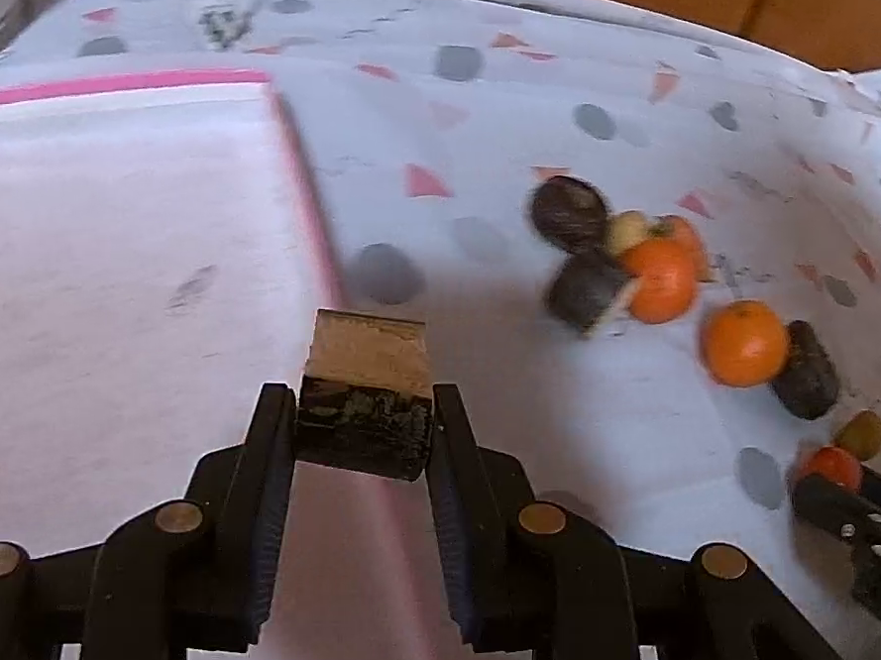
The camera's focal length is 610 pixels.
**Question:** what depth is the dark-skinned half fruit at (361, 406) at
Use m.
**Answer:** It's about 0.109 meters away.

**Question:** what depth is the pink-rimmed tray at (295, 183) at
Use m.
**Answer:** It's about 0.237 meters away.

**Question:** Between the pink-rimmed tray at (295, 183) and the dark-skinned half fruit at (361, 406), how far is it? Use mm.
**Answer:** approx 140 millimeters

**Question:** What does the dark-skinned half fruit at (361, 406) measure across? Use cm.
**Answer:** About 2.4 centimeters, judging by the image.

